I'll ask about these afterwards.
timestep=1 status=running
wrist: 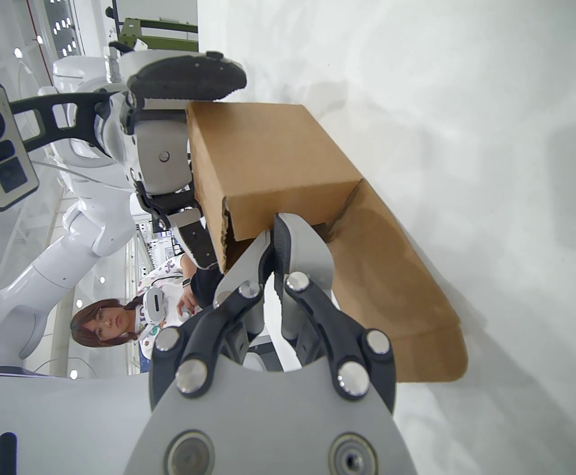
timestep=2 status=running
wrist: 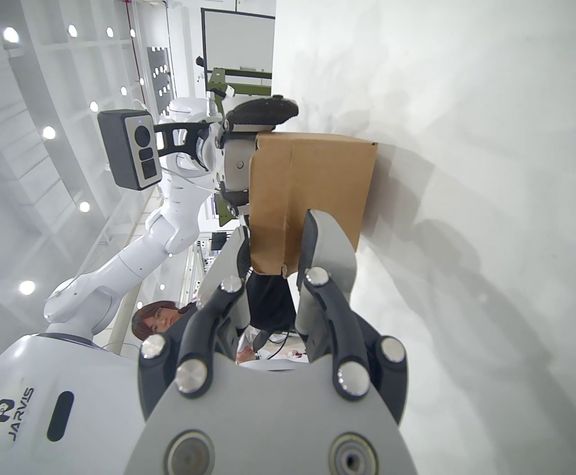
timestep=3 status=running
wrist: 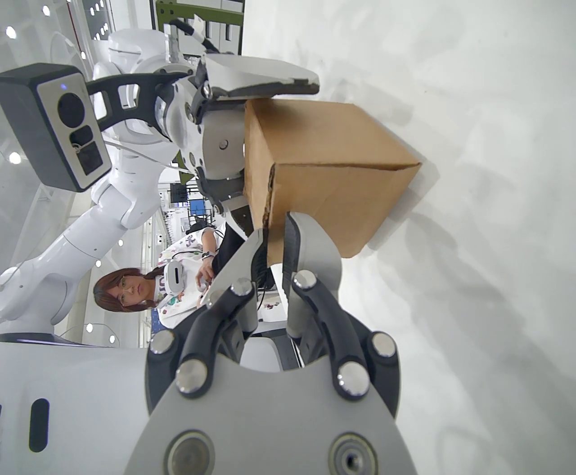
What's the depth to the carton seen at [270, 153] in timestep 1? 11.7 cm or so.
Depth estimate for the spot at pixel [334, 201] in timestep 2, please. Roughly 14.1 cm.
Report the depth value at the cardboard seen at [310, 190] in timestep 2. Around 13.4 cm.
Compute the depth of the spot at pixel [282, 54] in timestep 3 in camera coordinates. I'd estimate 25.6 cm.
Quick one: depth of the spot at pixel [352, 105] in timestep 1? I'd estimate 11.9 cm.
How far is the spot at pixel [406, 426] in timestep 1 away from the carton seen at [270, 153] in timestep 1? My estimate is 19.2 cm.
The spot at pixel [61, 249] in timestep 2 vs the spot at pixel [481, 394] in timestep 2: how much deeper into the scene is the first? Just about 393.9 cm.
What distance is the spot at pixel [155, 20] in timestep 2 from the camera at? 476.0 cm from the camera.
